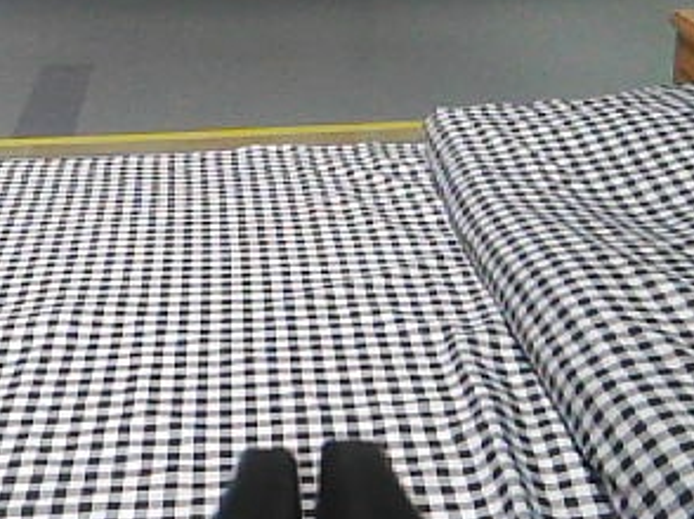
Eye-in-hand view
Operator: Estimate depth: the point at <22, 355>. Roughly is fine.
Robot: The point at <22, 355> lies at roughly 1.0 metres from the camera.
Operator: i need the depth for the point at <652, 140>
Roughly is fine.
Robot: The z-distance from the camera to the point at <652, 140> is 1.3 metres.
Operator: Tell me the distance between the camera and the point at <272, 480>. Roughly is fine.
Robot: The estimated depth of the point at <272, 480> from the camera is 0.1 metres.
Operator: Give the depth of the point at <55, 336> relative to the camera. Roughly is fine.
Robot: The point at <55, 336> appears at a camera distance of 1.1 metres.
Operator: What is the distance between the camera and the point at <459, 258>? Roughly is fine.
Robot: Along the camera's viewing axis, the point at <459, 258> is 1.2 metres out.
